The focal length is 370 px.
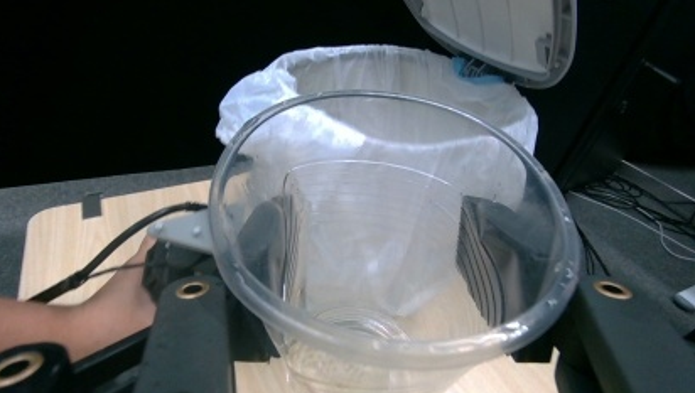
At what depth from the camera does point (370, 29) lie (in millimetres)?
1170

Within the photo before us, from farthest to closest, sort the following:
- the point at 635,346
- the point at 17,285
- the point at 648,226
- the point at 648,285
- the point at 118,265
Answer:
the point at 648,226, the point at 648,285, the point at 17,285, the point at 118,265, the point at 635,346

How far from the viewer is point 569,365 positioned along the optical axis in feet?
0.228

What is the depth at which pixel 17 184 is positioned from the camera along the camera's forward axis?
1.169m

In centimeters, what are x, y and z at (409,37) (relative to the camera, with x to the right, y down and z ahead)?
(21.0, -54.2, 125.5)

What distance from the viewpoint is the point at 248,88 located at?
0.959 feet

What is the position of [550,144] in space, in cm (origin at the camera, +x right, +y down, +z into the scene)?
(81.7, -21.0, 147.5)

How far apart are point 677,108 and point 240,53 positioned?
6.034 ft

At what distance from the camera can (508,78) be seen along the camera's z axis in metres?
0.336

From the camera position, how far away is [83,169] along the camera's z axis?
1201 millimetres

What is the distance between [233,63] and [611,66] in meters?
1.280

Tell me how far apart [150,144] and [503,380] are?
1.233m

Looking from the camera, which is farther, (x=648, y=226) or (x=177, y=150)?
(x=648, y=226)

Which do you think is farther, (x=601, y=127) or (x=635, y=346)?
(x=601, y=127)

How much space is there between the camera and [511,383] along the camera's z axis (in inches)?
14.57

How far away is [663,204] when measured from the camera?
1816mm

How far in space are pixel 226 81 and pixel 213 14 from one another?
20.5 cm

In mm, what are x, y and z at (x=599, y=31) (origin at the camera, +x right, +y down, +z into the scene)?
(811, -532, 1179)

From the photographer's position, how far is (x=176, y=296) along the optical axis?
0.067 meters

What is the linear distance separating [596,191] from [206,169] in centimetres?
184.1

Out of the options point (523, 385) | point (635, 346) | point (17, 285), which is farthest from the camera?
point (17, 285)

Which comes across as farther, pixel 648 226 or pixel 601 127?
pixel 648 226

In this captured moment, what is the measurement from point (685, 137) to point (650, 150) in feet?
0.558
